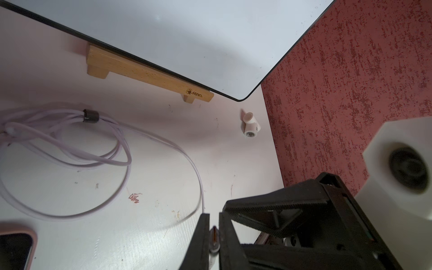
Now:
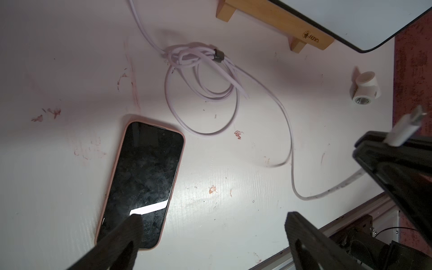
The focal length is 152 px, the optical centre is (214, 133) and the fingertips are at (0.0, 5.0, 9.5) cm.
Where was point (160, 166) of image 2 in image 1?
out of view
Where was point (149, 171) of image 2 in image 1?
out of view
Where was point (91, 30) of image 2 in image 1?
out of view
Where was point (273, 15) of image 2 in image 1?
[151, 77]
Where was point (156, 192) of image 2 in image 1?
out of view
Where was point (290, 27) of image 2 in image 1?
[172, 86]
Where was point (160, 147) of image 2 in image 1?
out of view
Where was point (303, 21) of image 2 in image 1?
[182, 81]
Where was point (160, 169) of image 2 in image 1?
out of view
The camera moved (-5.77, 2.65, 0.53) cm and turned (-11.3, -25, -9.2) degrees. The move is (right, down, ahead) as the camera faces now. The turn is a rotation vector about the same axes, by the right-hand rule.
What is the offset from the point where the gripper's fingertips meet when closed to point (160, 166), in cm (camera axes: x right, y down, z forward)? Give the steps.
Same point in image 1: out of view, so can't triangulate
Depth ≈ 19.7 cm
Right of the camera ≈ -7.0 cm
Down from the camera ≈ 4.0 cm
From the fingertips = (right, down, depth) - fingertips = (-7.0, 4.0, 19.7) - (0.0, 5.0, 9.5) = (-7.0, -1.0, 10.2) cm
If I closed now, would that point be between the fingertips? no
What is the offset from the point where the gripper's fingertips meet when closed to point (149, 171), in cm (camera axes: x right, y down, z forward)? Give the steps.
Same point in image 1: out of view, so can't triangulate
Depth ≈ 19.3 cm
Right of the camera ≈ -8.3 cm
Down from the camera ≈ 4.4 cm
From the fingertips = (right, down, depth) - fingertips = (-8.3, 4.4, 19.3) - (0.0, 5.0, 9.5) = (-8.3, -0.6, 9.8) cm
If I closed now, would that point be between the fingertips? no
